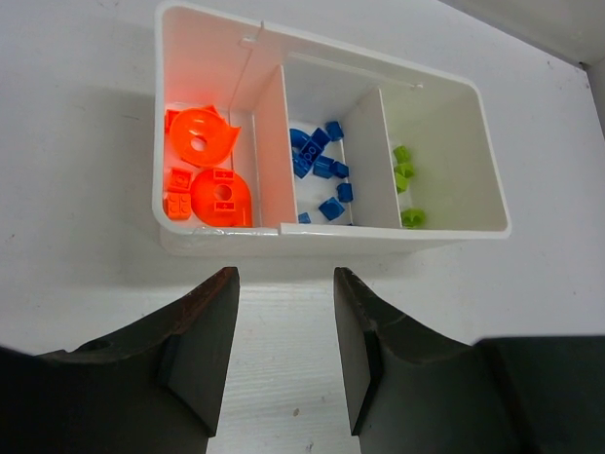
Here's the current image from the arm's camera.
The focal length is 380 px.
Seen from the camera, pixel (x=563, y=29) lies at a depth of 23.8 in.
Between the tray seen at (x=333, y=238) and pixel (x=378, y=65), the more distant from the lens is pixel (x=378, y=65).
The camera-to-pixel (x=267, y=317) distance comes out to 11.5 in.
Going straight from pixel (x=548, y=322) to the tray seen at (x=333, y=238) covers 13.6 in.
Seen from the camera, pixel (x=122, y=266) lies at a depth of 10.1 in.
